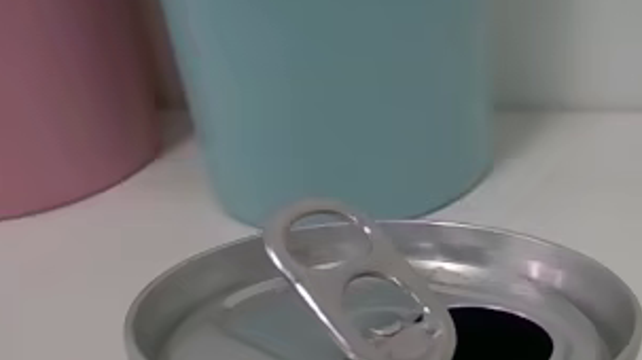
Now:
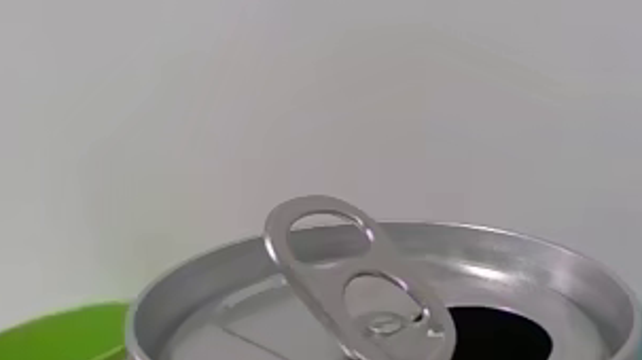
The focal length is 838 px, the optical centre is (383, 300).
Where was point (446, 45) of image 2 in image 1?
out of view
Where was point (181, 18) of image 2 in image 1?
out of view
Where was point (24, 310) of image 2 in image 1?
out of view
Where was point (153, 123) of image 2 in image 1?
out of view
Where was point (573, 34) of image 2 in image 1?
out of view
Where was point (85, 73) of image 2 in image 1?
out of view
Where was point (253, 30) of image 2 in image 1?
out of view
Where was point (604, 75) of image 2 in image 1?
out of view
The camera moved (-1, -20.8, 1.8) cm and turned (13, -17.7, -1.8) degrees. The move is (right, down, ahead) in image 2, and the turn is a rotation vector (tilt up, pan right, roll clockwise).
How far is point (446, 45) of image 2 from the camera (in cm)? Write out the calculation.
Match in image 1: out of view, so can't triangulate
Depth ≈ 42.7 cm
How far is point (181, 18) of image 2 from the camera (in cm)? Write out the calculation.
Match in image 1: out of view, so can't triangulate
Depth ≈ 51.6 cm
